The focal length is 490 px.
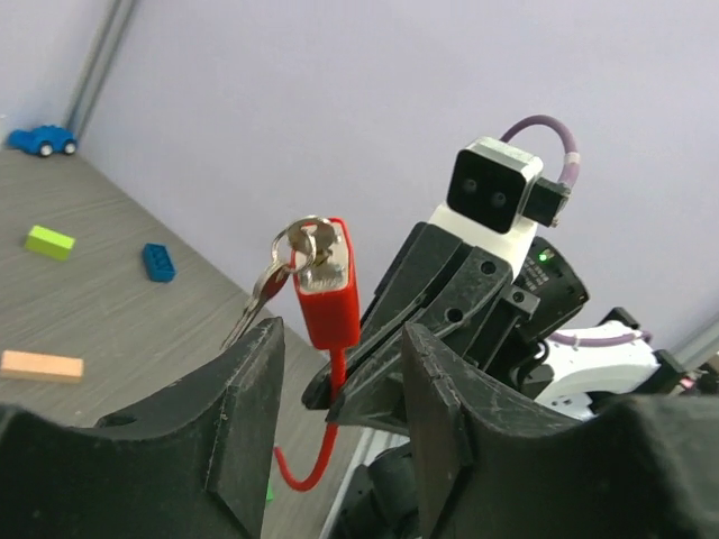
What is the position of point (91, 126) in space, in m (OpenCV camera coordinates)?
(-0.483, -0.258, 0.859)

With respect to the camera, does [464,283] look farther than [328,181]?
No

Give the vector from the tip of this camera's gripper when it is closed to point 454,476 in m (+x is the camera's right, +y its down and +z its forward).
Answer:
(0.021, 0.013, -0.075)

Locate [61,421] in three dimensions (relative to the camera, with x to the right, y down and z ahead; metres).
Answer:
(-0.301, 0.153, 0.479)

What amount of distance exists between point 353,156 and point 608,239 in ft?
1.30

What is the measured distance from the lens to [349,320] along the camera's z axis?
0.16 m

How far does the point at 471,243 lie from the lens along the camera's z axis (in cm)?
27.1

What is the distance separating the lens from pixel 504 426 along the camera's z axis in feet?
0.23

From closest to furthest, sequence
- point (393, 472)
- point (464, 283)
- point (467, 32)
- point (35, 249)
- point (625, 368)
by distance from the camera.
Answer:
1. point (464, 283)
2. point (625, 368)
3. point (393, 472)
4. point (35, 249)
5. point (467, 32)

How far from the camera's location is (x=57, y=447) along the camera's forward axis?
0.04 m

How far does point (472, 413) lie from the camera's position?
76 millimetres

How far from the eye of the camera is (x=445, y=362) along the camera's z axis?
0.347 feet

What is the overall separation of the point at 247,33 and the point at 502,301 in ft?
2.19

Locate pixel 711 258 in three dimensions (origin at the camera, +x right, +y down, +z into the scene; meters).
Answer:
(0.489, -0.015, 0.678)

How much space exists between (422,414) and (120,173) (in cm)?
91.2

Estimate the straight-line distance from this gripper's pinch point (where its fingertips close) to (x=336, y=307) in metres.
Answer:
0.007

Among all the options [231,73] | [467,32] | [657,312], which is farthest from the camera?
[231,73]

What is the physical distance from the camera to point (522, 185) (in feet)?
0.83

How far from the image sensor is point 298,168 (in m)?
0.79

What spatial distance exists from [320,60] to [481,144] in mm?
544

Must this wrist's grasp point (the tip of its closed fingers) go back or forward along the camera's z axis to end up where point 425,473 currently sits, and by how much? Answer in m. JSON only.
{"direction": "back", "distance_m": 0.049}

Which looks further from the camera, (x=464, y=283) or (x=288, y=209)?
(x=288, y=209)

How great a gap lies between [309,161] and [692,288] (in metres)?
0.60

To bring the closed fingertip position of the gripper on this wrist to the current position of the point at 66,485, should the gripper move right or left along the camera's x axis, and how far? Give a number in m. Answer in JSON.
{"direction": "left", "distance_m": 0.018}

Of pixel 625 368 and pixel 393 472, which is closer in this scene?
pixel 625 368

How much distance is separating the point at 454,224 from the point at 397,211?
49.7cm

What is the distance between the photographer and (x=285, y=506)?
0.56 m
